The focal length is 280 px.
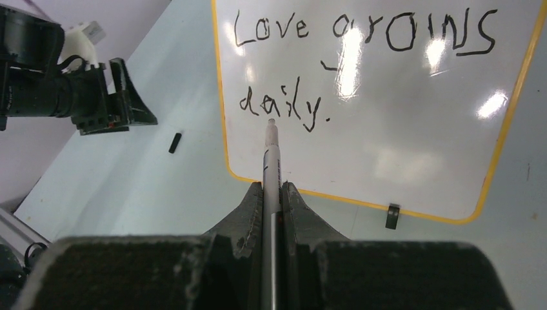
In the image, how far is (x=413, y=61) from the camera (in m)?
0.294

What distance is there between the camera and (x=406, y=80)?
0.303 metres

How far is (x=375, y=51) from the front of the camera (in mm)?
304

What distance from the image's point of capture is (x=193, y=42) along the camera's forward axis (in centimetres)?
67.8

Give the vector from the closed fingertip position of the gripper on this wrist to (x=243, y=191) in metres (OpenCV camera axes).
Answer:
(-0.053, 0.042, 0.315)

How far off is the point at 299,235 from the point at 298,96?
297mm

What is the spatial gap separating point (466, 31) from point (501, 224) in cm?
24.0

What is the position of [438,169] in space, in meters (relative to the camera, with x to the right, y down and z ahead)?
(0.192, 0.016, 0.324)

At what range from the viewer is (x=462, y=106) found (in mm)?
291

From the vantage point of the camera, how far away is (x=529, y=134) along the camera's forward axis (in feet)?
1.232

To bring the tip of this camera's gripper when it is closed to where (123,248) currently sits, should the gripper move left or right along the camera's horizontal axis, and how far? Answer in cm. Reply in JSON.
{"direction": "left", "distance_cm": 1.8}

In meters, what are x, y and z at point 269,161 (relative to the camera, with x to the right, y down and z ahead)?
(-0.004, 0.003, 0.153)

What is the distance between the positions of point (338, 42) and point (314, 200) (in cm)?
22.6

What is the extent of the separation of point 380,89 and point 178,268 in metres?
0.325

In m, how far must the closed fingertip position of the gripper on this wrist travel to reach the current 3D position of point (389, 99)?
0.228

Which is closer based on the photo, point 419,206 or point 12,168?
point 419,206

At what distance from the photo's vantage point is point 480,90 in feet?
0.918

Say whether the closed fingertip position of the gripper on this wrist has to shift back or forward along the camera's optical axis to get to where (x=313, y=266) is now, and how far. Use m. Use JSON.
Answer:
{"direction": "back", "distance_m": 0.106}

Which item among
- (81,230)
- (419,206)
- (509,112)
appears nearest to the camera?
(509,112)

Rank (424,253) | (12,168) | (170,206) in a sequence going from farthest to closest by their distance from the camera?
(12,168)
(170,206)
(424,253)

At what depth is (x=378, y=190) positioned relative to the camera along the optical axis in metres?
0.362

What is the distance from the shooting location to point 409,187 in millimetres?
345

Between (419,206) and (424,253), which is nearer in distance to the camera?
(424,253)

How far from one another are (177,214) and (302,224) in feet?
1.443

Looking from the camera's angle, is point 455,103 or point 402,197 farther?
point 402,197

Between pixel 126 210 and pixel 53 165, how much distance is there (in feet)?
0.894

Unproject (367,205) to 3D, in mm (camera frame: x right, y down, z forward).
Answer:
(125, 67, 377)
